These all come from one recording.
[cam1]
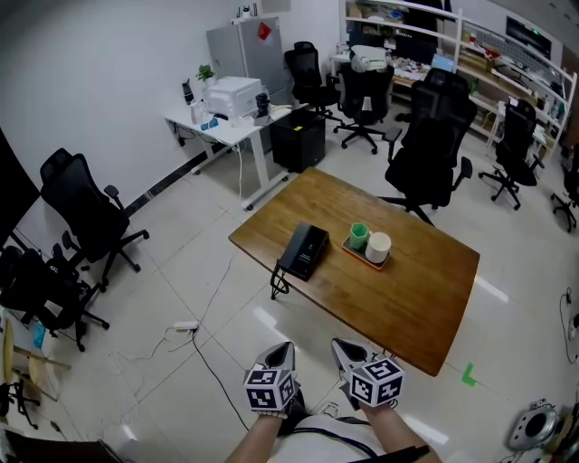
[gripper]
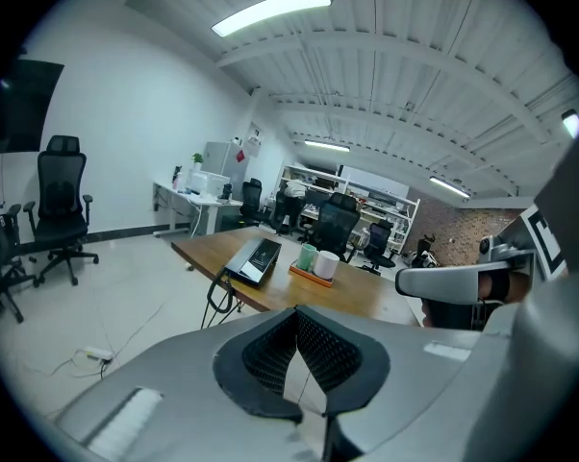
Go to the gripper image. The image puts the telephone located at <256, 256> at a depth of 0.46 meters.
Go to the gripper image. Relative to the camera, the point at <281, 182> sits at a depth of 3.97 meters.
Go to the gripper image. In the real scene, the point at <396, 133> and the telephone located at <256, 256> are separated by 3.38 meters, point to point.
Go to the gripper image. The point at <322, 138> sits 3.52 meters from the camera.
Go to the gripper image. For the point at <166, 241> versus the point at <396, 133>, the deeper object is the point at <396, 133>.
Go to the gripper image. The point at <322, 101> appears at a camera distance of 2.01 meters.
